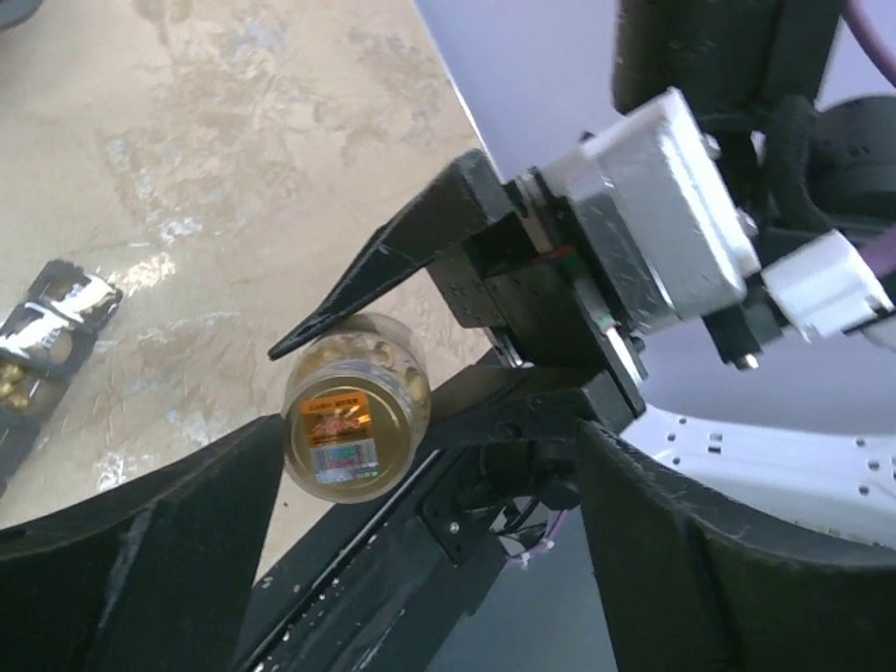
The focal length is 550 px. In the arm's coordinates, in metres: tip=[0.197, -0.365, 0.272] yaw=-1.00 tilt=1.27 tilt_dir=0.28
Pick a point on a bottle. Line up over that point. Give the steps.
Bottle: at (356, 409)
Going straight down, the gripper lands at: (401, 434)
Error right in the image ≈ -0.012 m
Error up in the image ≈ 0.007 m
Image right, in the arm's axes = (cos(yaw), sin(yaw)) = (cos(-1.00), sin(-1.00)) = (0.540, -0.841)
Image up, in the arm's axes = (-sin(yaw), cos(yaw)) = (0.841, 0.540)
Move = error right × image right + error up × image up = -0.012 × (0.540, -0.841) + 0.007 × (0.841, 0.540) = (-0.001, 0.014) m
Goal = tip + move = (0.197, -0.365) + (-0.001, 0.014) = (0.196, -0.351) m
Length of the move = √((-0.001)² + 0.014²) = 0.014 m
Lined up to begin with (within 0.02 m)? 0.014 < 0.02, so yes
